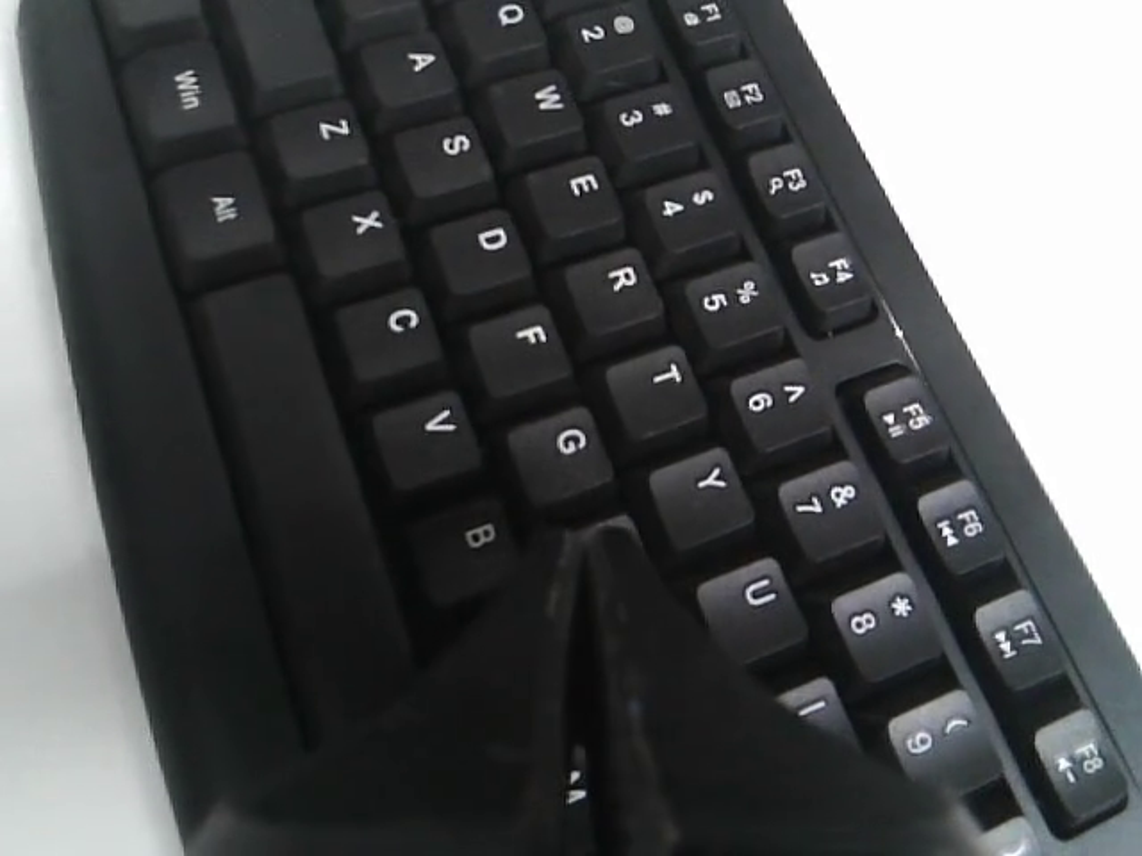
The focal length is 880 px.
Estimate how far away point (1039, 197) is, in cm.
19.5
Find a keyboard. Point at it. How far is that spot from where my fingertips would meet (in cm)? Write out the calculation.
Where the fingertips would meet: at (581, 639), depth ~ 12.0 cm
Keyboard: at (430, 280), depth ~ 14.9 cm
Ahead = object depth - fingertip depth = 14.9 - 12.0 = 2.9 cm
Right of the fingertips ~ -2.5 cm
Down from the fingertips ~ -5.3 cm
Total distance = sqrt(ahead**2 + right**2 + down**2) = sqrt(2.9**2 + (-2.5)**2 + (-5.3)**2) = 6.5 cm
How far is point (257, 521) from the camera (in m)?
0.134
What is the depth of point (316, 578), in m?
0.131
